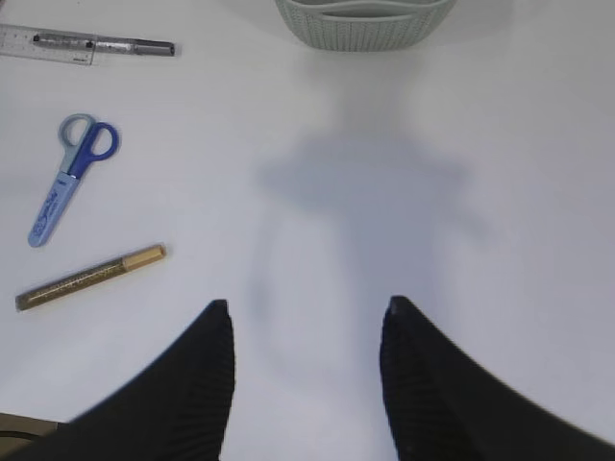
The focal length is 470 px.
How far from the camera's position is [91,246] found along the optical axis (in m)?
0.41

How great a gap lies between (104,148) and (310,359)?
260 millimetres

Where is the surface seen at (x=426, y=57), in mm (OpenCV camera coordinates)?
(104, -138, 420)

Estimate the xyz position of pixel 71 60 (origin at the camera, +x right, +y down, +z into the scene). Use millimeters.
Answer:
(-218, -139, 437)

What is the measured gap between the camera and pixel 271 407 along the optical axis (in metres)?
0.39

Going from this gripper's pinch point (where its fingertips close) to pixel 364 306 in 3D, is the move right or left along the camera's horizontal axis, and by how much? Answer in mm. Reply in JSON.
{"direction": "right", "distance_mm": 47}

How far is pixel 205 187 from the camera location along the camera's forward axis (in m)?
0.41

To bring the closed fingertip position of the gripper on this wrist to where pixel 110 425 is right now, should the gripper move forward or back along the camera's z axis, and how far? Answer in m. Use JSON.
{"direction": "back", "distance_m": 0.053}

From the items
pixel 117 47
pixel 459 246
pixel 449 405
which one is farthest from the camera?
pixel 117 47

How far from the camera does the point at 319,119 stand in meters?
0.42

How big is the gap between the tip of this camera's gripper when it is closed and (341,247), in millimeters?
281

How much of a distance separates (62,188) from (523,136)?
400 mm

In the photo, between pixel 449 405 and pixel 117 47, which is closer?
pixel 449 405

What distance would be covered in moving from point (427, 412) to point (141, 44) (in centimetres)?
42.6

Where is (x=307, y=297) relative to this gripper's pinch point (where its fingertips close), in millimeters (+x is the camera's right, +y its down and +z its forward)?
(-1, 46, 276)

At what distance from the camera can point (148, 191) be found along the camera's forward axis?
1.371 ft

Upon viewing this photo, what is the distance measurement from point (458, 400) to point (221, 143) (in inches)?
14.64

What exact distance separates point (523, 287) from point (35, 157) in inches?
17.22

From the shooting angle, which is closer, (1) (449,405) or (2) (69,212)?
(1) (449,405)

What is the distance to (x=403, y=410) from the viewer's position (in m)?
0.10

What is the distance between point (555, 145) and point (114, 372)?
0.42 metres

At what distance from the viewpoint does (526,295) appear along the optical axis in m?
0.39

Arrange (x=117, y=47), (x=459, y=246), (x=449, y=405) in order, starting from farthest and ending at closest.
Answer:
1. (x=117, y=47)
2. (x=459, y=246)
3. (x=449, y=405)

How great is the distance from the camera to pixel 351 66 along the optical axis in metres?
0.42

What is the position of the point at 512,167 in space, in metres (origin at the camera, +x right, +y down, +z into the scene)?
(0.172, -0.038, 0.402)

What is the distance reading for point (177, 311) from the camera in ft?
1.32
